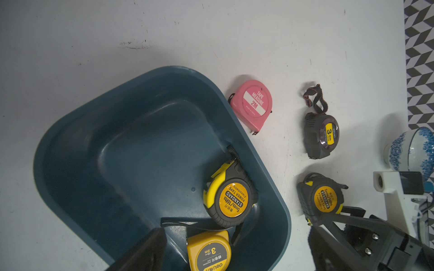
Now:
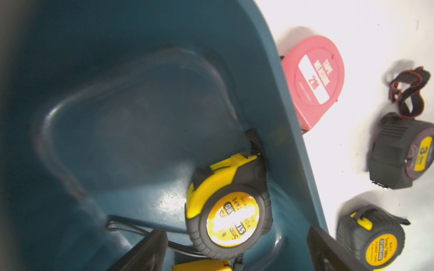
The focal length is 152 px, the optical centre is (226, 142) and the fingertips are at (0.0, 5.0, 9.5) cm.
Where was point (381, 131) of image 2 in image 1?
[305, 125]
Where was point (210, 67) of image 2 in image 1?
[193, 106]
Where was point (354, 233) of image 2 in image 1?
[303, 190]
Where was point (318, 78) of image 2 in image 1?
[256, 102]
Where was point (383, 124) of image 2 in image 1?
[306, 120]
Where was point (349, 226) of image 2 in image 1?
[300, 187]
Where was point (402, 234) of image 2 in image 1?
[336, 185]
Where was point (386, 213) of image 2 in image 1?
[323, 175]
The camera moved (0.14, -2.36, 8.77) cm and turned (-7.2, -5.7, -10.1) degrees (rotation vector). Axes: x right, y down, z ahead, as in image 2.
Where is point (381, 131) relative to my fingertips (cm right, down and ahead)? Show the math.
In image 1: (305, 125)
Lens distortion: small
Without the rotation = (305, 125) rotated by (7.2, 5.7, 10.1) degrees = (331, 121)
Shift in x = 331 - 381 = -50 px
Pixels from centre = 331 - 226 = 105 px
Depth = (focal length · move right - pixels from centre · move ahead) / shift = (152 · 0.14 - 105 · 8.77) / (-50) = (21.28 - 920.85) / (-50) = -899.57 / (-50) = 18.0 cm
Right of the camera = (x - centre x) · depth / focal length = (381 - 226) · 18.0 / 152 = 18.4 cm
Down from the camera = (y - centre y) · depth / focal length = (131 - 142) · 18.0 / 152 = -1.3 cm
From the fingertips = (right, down, depth) - fingertips = (18.4, -1.3, 18.0) - (0.0, 5.0, 9.5) = (18.4, -6.3, 8.5) cm
Between the fingers? no
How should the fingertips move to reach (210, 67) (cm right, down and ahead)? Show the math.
In image 1: (193, 106)
Lens distortion: small
Without the rotation = (193, 106) rotated by (7.2, 5.7, 10.1) degrees = (216, 82)
Shift in y = 82 - 67 = 15 px
Pixels from centre = 82 - 142 = -60 px
Depth = (focal length · move down - pixels from centre · move ahead) / shift = (152 · (-2.36) - (-60) · 8.77) / 15 = (-358.72 - (-526.2)) / 15 = 167.48 / 15 = 11.2 cm
Right of the camera ≈ -1.1 cm
Down from the camera ≈ -5.2 cm
From the fingertips = (right, down, depth) - fingertips = (-1.1, -5.2, 11.2) - (0.0, 5.0, 9.5) = (-1.1, -10.2, 1.7) cm
Between the fingers? no
